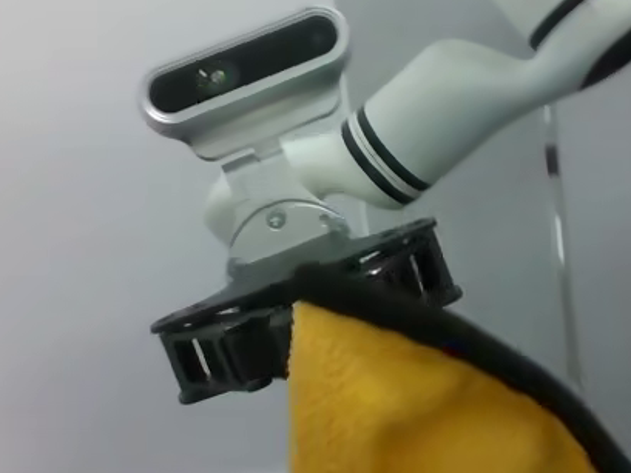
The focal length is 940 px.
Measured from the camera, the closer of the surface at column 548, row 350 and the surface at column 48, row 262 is the surface at column 48, row 262.
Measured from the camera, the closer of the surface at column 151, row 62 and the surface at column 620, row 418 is the surface at column 151, row 62.
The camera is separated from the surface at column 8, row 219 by 79.4 cm.
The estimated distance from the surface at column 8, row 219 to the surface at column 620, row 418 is 94.3 cm.
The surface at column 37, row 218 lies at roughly 79.7 cm from the camera.
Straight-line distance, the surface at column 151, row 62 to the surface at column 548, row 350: 73.6 cm.
